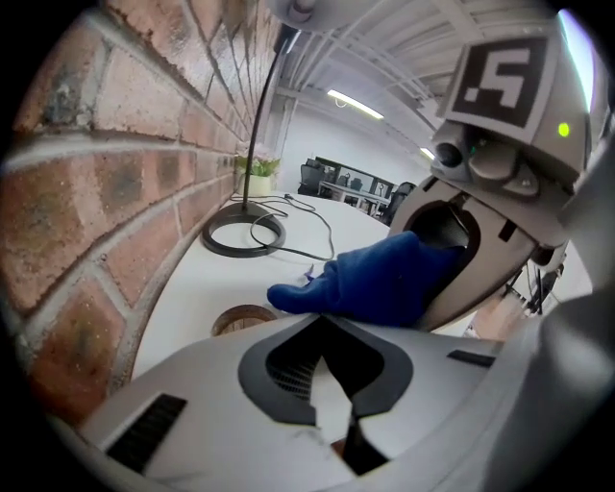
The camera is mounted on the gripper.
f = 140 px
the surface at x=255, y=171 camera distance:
467 mm
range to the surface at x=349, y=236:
355 mm
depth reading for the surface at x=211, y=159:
220 mm
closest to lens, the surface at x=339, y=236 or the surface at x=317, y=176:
the surface at x=339, y=236
